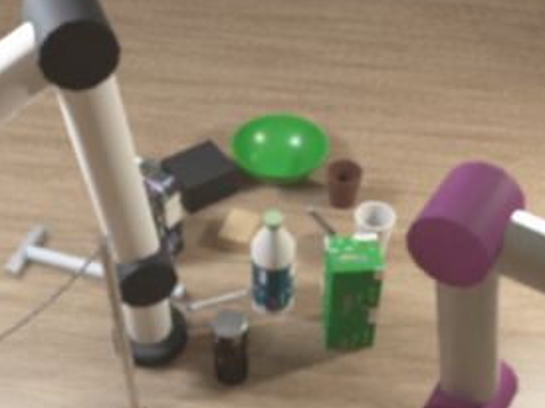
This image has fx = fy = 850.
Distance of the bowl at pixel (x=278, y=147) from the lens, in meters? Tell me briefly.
I'd estimate 1.73m.

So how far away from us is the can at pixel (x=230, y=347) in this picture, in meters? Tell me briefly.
Close to 1.24m.

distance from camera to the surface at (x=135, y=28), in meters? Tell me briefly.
Maybe 2.06m.

